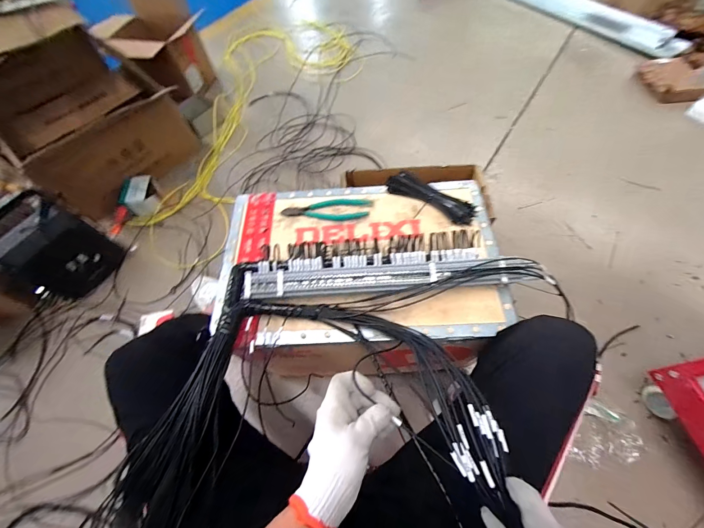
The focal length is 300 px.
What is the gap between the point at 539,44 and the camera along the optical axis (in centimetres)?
167.2

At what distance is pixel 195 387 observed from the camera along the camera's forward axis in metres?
0.420

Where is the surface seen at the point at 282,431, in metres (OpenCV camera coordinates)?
(-0.117, 0.281, 0.503)

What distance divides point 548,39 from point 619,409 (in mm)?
1960

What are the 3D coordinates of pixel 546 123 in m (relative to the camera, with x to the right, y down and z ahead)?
(0.868, -0.627, 1.340)

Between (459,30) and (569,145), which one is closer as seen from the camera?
(569,145)

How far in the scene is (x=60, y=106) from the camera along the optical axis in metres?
1.149

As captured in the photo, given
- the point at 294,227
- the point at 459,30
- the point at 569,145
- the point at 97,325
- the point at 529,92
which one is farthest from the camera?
the point at 459,30

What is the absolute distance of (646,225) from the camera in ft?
3.532

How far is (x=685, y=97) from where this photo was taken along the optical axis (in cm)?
135.0

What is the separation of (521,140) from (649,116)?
22.04 inches

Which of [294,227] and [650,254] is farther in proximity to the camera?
[650,254]

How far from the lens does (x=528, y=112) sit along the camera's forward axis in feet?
4.537

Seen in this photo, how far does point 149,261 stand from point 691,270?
1.789 meters

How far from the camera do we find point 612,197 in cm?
113.9

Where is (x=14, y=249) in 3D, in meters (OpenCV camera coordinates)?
(-0.870, -0.037, 0.775)

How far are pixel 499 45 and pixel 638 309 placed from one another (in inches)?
60.49

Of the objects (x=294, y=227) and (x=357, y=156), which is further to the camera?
(x=357, y=156)

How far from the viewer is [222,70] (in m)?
1.661

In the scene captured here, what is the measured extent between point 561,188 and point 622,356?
661 millimetres

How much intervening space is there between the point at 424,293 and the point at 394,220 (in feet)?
0.583

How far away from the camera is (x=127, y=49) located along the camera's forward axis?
1215 millimetres

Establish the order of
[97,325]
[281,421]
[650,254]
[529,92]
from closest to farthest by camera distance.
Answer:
[281,421]
[97,325]
[650,254]
[529,92]
